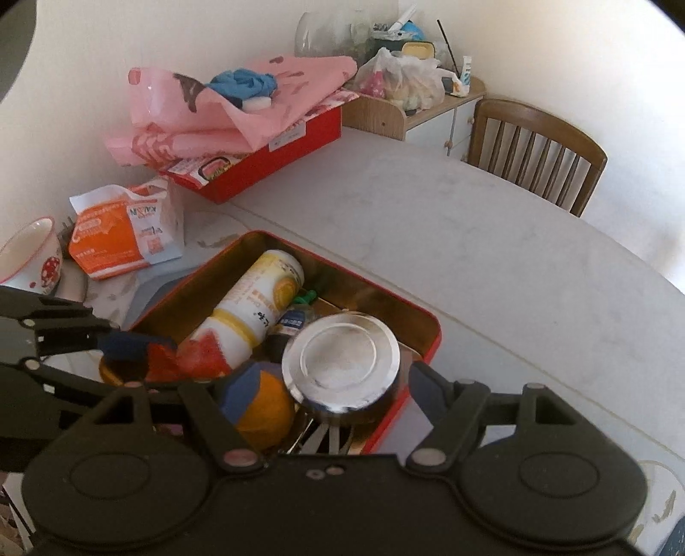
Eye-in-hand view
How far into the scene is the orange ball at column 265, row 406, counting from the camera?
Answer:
17.9 cm.
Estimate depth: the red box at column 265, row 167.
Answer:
44.4 cm.
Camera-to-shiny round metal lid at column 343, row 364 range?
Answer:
18.6 cm.
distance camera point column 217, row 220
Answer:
39.0 cm.
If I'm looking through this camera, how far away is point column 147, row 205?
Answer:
28.9 cm.
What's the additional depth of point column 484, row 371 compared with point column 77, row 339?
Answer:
10.8 cm.
